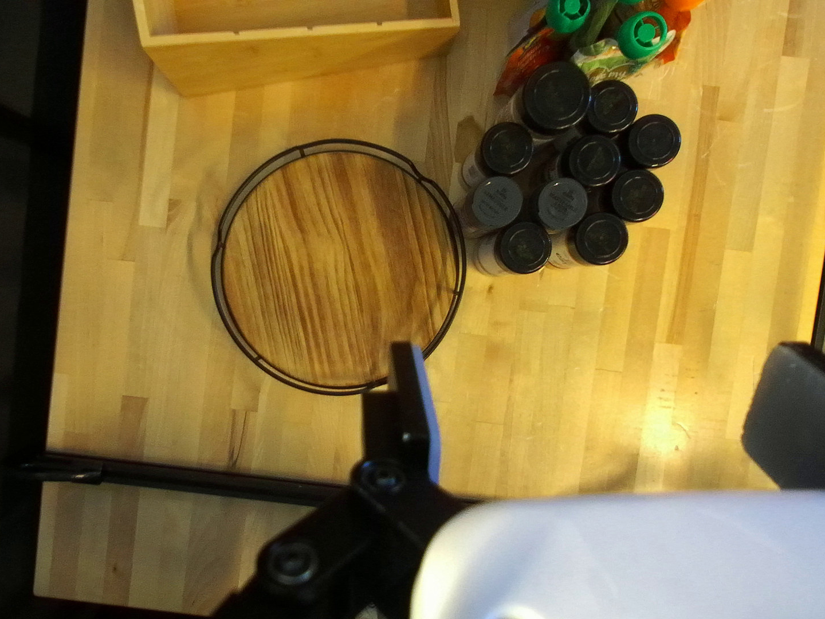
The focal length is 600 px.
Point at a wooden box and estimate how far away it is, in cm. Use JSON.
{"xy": [221, 43], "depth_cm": 48.9}
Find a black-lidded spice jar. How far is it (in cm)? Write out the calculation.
Position in the image: (511, 250)
Opposite edges: (510, 226), (513, 273)
Apparent span = √((513 − 510)² + (273 − 226)²) = 47 px
Actual span ≈ 3.9 cm
Depth = focal length × actual span ÷ apparent span = 600 × 3.9 ÷ 47 = 49.8 cm
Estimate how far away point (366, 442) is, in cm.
12.2
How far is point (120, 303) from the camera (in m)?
0.62
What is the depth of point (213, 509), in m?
0.63
